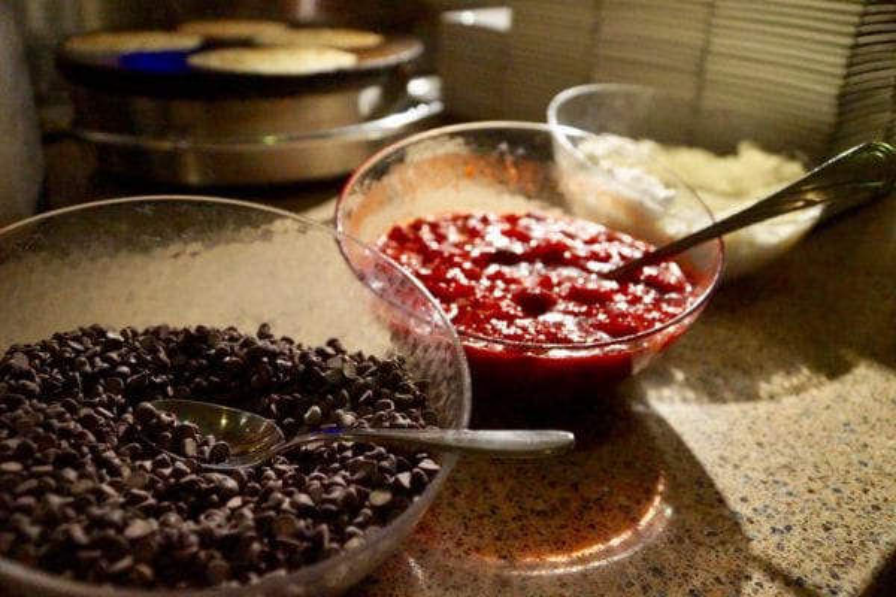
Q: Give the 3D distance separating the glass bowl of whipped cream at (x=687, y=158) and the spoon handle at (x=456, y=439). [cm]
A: 35 centimetres.
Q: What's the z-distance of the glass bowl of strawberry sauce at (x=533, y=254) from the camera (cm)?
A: 69 centimetres.
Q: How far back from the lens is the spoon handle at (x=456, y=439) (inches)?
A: 21 inches.
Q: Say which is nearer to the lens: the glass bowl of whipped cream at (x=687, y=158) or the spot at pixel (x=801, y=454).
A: The spot at pixel (x=801, y=454).
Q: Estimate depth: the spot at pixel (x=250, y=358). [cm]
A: 61 centimetres.
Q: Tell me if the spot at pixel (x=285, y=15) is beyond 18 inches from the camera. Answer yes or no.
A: Yes.
